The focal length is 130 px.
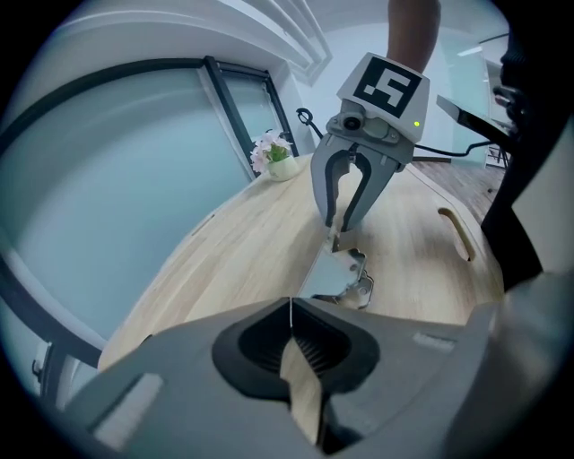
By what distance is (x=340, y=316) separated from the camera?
6.8 cm

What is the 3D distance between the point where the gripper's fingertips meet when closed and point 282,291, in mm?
66

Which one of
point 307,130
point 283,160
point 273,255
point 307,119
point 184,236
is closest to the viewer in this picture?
point 273,255

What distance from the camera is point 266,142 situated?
396 millimetres

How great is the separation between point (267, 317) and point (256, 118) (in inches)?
63.11

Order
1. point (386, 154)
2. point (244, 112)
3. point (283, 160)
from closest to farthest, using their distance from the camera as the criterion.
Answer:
1. point (386, 154)
2. point (283, 160)
3. point (244, 112)

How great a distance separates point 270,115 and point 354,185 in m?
1.607

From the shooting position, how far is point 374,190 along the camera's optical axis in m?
0.130

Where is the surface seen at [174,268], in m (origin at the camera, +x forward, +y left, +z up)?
(0.304, 0.314, -0.106)

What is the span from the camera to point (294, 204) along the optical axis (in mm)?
331

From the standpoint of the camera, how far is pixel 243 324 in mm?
62

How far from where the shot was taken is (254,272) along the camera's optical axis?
210mm

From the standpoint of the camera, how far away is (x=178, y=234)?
0.679 m

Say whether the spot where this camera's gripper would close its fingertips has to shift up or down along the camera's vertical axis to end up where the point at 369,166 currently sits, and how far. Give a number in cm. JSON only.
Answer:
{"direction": "up", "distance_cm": 12.4}

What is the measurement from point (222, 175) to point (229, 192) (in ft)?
0.448

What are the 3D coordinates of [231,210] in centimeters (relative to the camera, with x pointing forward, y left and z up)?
(46.3, 20.1, 7.3)

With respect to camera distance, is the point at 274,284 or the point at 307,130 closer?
the point at 274,284

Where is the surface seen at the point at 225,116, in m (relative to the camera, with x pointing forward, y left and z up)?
(0.810, 0.483, 0.893)

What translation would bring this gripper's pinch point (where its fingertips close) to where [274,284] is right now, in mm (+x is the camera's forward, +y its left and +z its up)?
(70, 26, -22)

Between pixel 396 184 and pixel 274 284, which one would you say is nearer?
pixel 274 284

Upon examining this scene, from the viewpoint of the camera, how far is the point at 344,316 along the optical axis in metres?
0.069

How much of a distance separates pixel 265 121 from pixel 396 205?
158.2 cm

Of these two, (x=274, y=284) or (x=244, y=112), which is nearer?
(x=274, y=284)

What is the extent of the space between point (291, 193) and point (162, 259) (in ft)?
2.607

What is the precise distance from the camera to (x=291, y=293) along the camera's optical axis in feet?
0.531

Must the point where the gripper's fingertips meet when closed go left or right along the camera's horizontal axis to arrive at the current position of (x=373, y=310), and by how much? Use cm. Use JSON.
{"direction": "right", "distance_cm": 8.0}

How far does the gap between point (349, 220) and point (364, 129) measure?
101mm
